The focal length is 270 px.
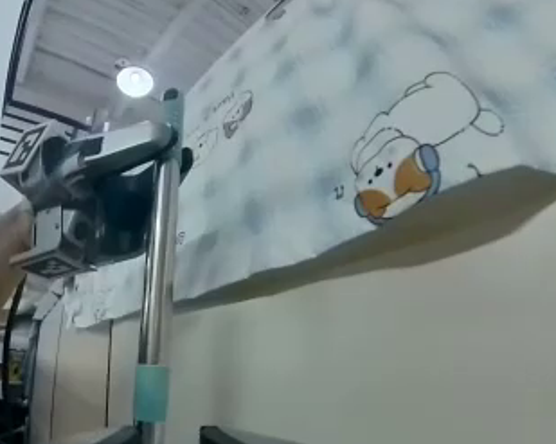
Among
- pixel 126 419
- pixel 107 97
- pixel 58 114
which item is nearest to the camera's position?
pixel 126 419

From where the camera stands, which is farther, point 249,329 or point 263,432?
point 249,329

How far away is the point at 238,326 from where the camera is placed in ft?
0.876

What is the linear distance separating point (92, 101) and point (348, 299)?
4799 mm

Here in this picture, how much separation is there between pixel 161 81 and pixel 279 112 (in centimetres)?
439.1

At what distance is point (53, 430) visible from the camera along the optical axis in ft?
2.272

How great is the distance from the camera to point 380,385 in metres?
0.173

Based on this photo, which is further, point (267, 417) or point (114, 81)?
point (114, 81)

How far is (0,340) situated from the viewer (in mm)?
1672

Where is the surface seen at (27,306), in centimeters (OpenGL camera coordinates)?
(-259.4, -78.1, -195.2)

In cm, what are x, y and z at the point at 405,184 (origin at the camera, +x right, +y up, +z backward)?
(7.8, 2.5, -17.8)

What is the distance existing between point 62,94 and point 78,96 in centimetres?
25.3

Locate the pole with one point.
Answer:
(153, 292)

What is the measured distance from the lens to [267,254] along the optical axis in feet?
0.840

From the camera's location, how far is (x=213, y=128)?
409 mm

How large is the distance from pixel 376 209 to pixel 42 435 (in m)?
1.798

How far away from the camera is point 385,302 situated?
0.196 meters

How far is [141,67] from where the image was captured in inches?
138.71
